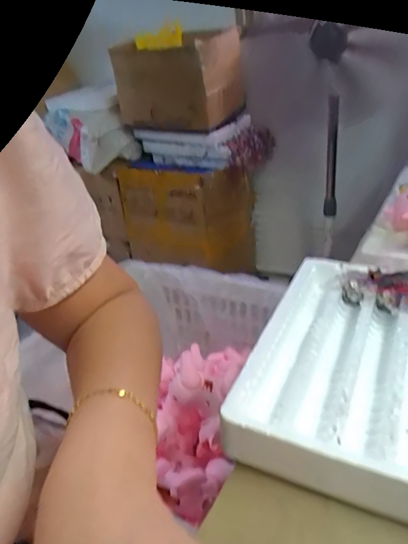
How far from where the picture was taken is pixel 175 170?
4.698ft

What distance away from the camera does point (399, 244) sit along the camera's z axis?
0.58 m

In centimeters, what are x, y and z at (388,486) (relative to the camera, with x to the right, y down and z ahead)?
(10.4, 12.1, 24.1)

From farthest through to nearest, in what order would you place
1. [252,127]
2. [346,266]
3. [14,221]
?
[252,127] > [346,266] > [14,221]

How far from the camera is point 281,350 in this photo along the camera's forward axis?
1.182ft

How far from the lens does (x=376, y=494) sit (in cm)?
24.9

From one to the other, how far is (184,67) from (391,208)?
33.03 inches

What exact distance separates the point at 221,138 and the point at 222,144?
2.0cm

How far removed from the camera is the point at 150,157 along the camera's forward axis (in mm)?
1520

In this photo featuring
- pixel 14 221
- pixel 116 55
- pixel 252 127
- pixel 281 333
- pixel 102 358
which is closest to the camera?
pixel 14 221

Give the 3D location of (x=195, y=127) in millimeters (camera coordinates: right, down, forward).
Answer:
(-27, -477, 1410)

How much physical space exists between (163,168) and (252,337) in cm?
67.5

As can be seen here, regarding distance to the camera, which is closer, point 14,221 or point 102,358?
point 14,221

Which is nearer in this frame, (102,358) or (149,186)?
(102,358)

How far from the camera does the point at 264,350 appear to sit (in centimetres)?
35.1

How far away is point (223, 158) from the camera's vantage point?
1.38m

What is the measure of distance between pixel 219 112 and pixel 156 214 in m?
0.40

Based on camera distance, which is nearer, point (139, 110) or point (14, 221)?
point (14, 221)

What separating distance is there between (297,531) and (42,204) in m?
0.25

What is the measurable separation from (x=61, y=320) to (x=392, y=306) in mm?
301

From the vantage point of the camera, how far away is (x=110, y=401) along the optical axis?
22.3 centimetres

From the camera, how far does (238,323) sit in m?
1.16

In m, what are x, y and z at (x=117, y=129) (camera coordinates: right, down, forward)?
(-0.299, -0.494, 1.473)
